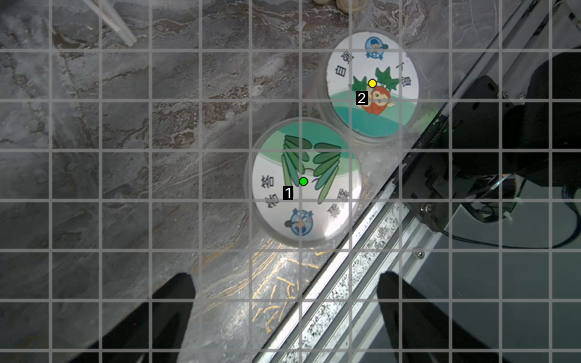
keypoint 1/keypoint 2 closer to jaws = keypoint 1
